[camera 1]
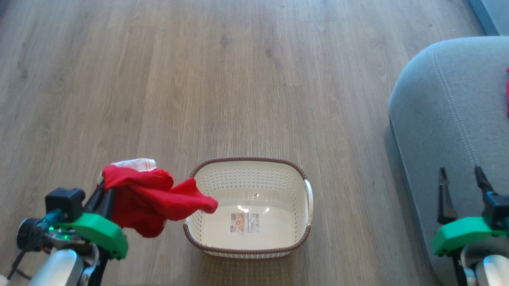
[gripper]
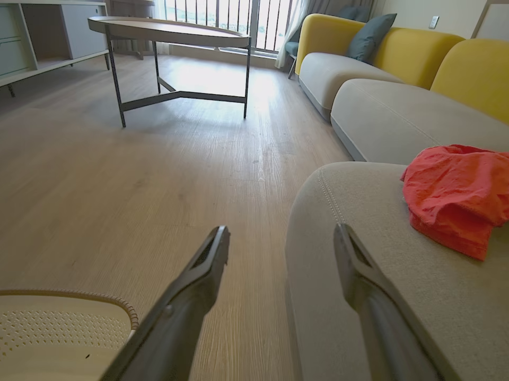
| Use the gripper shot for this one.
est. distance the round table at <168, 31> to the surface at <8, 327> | 44.2 in |
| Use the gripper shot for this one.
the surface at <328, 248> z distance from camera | 13.9 in |
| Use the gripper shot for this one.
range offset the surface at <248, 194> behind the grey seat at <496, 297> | 28.8 in |
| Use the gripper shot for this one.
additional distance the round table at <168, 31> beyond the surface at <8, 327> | 26.5 in |
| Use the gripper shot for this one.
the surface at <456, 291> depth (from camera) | 9.6 in |
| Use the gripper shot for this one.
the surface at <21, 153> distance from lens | 42.9 in |
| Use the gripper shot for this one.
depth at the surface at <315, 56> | 82.1 in |
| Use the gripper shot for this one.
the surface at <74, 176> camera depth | 39.0 in |
